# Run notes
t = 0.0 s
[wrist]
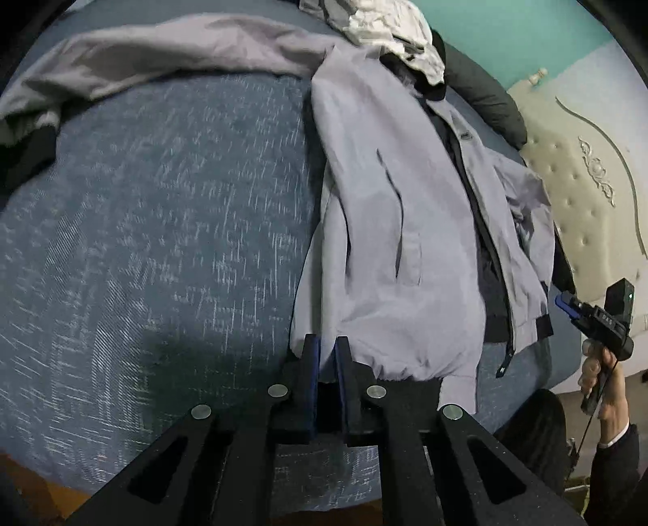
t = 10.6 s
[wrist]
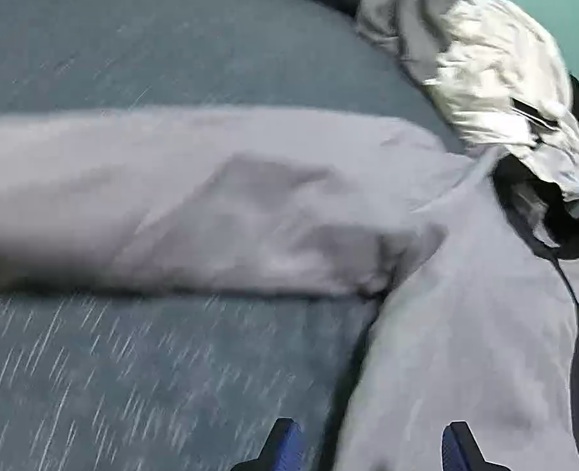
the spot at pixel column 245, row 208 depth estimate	7.2 inches.
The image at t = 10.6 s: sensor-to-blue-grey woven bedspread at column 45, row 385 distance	4.9 inches.
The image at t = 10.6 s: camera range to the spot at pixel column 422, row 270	8.6 inches.
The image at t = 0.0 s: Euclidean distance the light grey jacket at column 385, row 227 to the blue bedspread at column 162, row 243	5.5 inches.
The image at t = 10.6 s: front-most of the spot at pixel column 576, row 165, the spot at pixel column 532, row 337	The spot at pixel column 532, row 337.
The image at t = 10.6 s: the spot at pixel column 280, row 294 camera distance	7.8 inches.
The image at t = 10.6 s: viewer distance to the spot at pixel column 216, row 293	7.3 inches.
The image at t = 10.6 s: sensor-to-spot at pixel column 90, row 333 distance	5.8 inches.
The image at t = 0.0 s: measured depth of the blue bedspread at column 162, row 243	4.8 inches.
